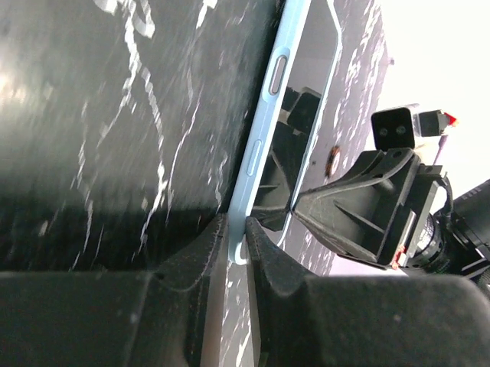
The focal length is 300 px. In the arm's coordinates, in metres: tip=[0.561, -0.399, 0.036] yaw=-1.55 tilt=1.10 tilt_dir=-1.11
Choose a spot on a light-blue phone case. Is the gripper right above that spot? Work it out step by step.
Light-blue phone case: at (262, 146)
Where the gripper would land: (235, 222)
Offset right in the image ~ 0.017 m
Offset up in the image ~ 0.035 m
Image right, in the arm's axes = (cos(yaw), sin(yaw)) = (cos(-1.55), sin(-1.55)) = (0.021, -1.000)
Image up, in the arm's axes = (-sin(yaw), cos(yaw)) = (1.000, 0.021)
Move = offset right * image right + offset up * image up = 0.017 * (0.021, -1.000) + 0.035 * (1.000, 0.021) = (0.035, -0.016) m
New position = tip + move = (0.561, -0.399) + (0.035, -0.016) = (0.596, -0.415) m
Length of the move = sqrt(0.035**2 + (-0.016)**2) = 0.038 m
Lined up (within 0.02 m)? 0.038 >= 0.02, so no
